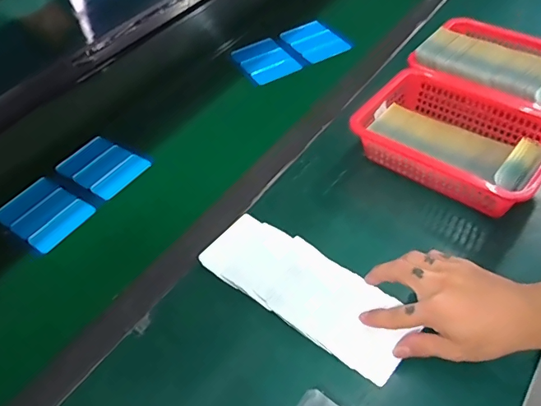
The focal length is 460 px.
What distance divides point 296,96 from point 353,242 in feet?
1.217

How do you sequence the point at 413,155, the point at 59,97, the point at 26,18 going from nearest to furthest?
the point at 413,155
the point at 59,97
the point at 26,18

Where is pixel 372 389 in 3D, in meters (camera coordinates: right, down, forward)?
(0.093, 0.168, 0.414)

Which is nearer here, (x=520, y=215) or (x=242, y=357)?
(x=242, y=357)

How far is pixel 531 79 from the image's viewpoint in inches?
22.71

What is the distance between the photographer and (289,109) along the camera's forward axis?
32.54 inches

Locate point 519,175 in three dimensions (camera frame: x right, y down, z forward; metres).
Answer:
(0.282, -0.031, 0.515)

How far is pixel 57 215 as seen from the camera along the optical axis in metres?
0.608

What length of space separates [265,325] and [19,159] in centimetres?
132.9

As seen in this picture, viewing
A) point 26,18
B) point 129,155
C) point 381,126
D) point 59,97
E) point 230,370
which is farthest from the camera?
point 26,18

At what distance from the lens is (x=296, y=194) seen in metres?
0.575

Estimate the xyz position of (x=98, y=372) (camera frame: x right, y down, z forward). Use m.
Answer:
(-0.169, 0.167, 0.459)

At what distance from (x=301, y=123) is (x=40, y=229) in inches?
17.76

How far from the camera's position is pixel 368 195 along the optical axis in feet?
1.889

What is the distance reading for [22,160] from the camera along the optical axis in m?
1.503

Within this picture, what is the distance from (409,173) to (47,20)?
186.8 cm

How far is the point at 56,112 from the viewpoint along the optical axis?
153.3cm

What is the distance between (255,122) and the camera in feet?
2.814

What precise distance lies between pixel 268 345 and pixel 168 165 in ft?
1.701

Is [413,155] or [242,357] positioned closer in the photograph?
[242,357]

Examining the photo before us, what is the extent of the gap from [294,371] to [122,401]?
0.163 m

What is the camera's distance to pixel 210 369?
1.471 ft
